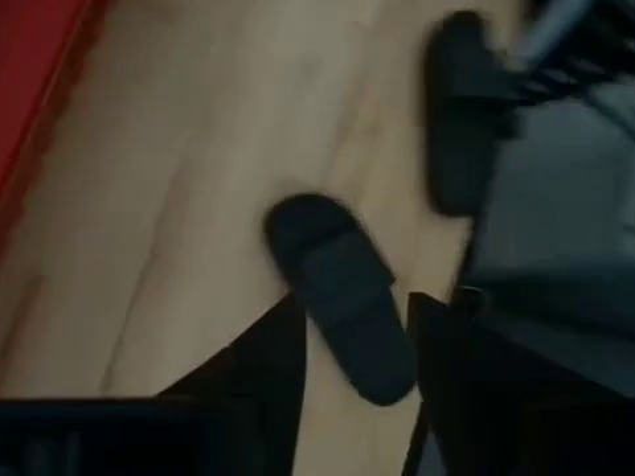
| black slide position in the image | [336, 298] |
